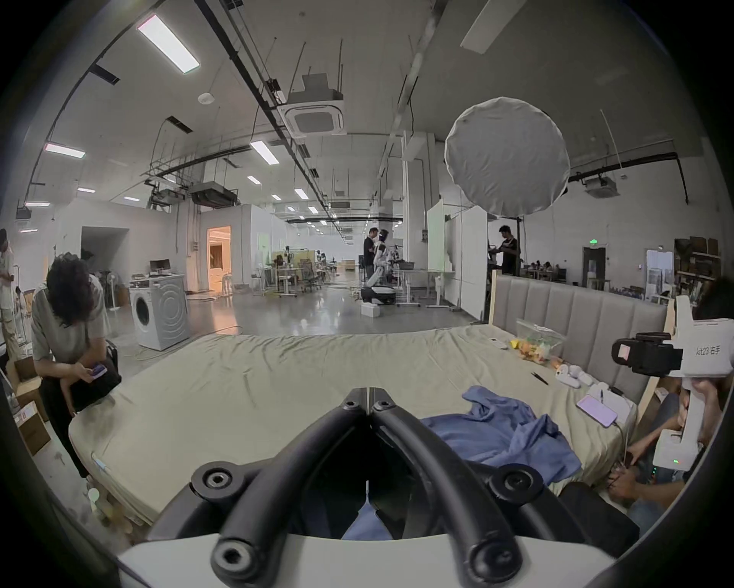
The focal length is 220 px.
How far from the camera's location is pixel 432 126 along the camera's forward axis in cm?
508.2

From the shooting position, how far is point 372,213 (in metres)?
7.89

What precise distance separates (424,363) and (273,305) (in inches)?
170.38

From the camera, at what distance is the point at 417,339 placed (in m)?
1.19

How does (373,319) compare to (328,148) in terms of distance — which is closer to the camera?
(373,319)

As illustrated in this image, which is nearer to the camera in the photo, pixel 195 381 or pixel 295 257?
pixel 195 381

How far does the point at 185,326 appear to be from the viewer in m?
2.15

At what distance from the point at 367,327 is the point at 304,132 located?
3.47 m

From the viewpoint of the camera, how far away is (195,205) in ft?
18.79

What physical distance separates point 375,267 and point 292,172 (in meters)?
5.37

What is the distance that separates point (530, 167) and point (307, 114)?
320.3 centimetres

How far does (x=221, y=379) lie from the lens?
0.69 m

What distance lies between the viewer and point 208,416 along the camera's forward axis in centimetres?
47.5

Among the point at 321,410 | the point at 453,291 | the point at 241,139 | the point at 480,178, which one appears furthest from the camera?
the point at 241,139

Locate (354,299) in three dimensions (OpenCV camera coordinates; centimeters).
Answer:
(-28.9, 11.5, 506.8)

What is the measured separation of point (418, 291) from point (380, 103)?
5.24m

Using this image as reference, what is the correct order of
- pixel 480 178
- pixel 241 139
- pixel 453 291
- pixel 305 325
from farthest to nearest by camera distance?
pixel 241 139
pixel 453 291
pixel 305 325
pixel 480 178

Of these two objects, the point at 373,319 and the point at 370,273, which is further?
the point at 370,273

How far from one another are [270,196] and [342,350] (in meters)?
8.25

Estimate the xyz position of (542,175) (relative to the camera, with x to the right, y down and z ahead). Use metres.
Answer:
(1.079, -0.736, 0.920)

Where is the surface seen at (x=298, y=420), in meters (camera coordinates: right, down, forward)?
(-0.195, 0.353, 0.531)

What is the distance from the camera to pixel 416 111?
446.4 cm

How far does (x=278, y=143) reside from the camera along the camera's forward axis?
390.4cm
